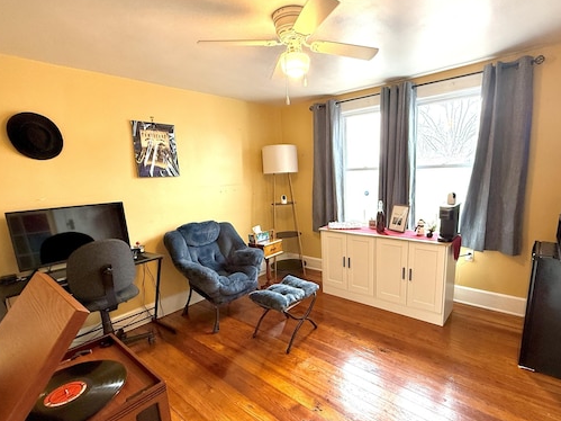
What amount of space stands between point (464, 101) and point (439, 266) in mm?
1599

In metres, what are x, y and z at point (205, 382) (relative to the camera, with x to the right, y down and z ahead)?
(-0.52, 1.22, 2.09)

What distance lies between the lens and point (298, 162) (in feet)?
13.9

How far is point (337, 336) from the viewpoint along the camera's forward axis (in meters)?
2.51

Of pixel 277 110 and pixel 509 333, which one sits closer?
pixel 509 333

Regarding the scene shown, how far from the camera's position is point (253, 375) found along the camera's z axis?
2105 millimetres

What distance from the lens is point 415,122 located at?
3.01m

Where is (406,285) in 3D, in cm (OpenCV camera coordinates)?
(122, 73, 271)

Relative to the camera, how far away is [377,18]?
6.14ft

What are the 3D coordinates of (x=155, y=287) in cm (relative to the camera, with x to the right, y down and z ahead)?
(-127, 81, 317)

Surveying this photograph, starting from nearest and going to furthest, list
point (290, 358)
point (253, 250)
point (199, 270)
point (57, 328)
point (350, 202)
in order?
point (57, 328)
point (290, 358)
point (199, 270)
point (253, 250)
point (350, 202)

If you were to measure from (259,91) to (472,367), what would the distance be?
3.29 m

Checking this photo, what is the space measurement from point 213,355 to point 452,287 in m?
2.26

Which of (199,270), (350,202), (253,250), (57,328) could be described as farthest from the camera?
(350,202)

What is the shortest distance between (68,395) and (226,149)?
3272 mm

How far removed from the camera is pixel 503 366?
1917 millimetres

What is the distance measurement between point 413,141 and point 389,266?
1313 millimetres

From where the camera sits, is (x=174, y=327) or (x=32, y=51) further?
(x=174, y=327)

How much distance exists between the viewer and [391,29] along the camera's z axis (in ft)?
6.60

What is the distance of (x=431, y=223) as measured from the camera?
301 centimetres

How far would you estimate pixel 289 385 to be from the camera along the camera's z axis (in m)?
1.97

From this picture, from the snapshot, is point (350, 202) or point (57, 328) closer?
point (57, 328)

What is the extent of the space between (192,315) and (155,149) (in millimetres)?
1739
